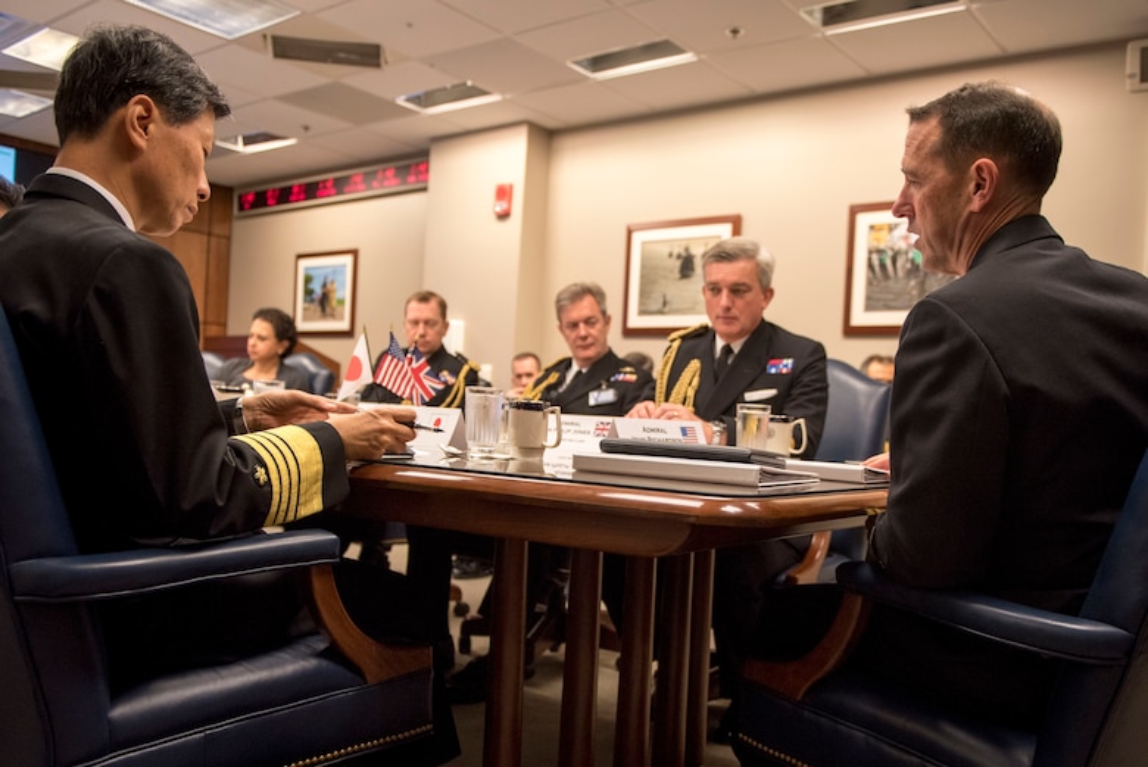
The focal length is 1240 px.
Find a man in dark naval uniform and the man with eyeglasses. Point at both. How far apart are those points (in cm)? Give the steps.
Man in dark naval uniform: pixel (717, 396), depth ≈ 323.1 cm
Man with eyeglasses: pixel (577, 398), depth ≈ 380.1 cm
Gap across the image ≈ 36.3 cm
Depth gap = 380.1 − 323.1 = 57.0 cm
Straight-line distance = √(gap across the image² + depth gap²) = √(36.3² + 57.0²) = 67.6 cm
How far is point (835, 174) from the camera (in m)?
5.61
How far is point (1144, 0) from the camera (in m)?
4.50
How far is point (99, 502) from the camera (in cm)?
176.8
